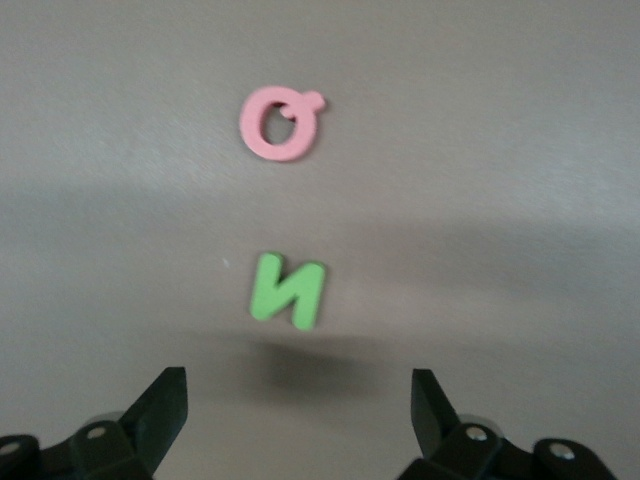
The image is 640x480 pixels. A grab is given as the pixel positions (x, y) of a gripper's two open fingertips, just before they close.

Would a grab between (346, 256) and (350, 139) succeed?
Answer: No

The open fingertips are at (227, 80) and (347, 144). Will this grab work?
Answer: Yes

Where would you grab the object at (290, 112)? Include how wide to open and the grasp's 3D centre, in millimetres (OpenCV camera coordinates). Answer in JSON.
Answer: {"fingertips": [[241, 172], [333, 75]], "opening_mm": 60, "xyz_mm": [-17, -54, 176]}

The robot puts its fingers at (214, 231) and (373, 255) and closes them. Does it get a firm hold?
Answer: No

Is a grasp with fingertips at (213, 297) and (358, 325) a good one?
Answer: Yes

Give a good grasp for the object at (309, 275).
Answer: [[236, 276], [343, 300]]

